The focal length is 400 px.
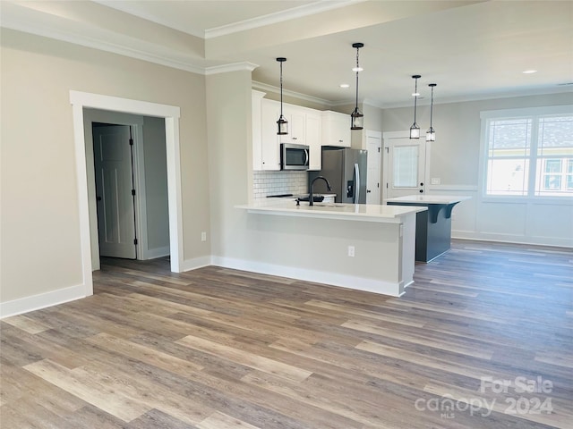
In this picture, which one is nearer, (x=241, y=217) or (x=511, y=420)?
(x=511, y=420)

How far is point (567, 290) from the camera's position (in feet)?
14.5

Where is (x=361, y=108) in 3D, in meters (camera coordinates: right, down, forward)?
(1.43, -2.03, 7.75)

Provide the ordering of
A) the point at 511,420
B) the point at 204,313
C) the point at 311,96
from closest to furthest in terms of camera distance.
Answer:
the point at 511,420
the point at 204,313
the point at 311,96

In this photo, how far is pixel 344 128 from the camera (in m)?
7.61

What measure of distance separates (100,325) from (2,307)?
3.25 ft

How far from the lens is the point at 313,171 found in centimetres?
752

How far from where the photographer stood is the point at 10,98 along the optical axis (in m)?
3.62

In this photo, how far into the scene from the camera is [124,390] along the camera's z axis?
247cm

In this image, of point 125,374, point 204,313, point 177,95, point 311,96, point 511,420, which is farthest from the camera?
point 311,96

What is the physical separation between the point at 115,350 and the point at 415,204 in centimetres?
456

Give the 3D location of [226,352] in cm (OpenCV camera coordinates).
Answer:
(-44, 102, 297)

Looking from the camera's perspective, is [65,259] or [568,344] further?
[65,259]

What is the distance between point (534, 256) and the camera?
616 centimetres

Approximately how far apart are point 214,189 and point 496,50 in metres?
3.85

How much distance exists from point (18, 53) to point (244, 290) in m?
3.15

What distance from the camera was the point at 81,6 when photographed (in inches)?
145

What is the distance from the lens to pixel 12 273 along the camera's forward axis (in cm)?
372

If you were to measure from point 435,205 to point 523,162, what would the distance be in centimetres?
261

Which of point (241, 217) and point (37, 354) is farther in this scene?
point (241, 217)

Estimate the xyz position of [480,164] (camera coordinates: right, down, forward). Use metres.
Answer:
(3.62, -0.93, 7.55)

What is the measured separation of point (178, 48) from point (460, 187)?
5.74 metres

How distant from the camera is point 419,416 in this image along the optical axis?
217 cm
